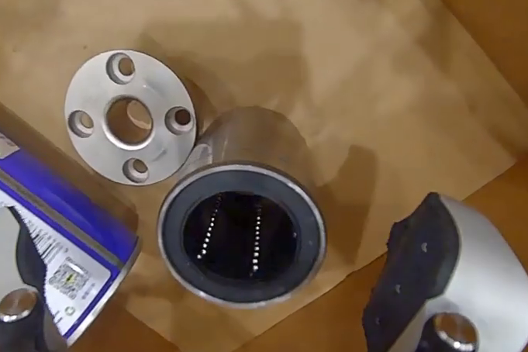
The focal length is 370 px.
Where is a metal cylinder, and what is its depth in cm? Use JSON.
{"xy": [240, 229], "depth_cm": 12.0}
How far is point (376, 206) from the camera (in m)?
0.173
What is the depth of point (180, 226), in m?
0.110
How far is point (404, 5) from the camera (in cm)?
13.5
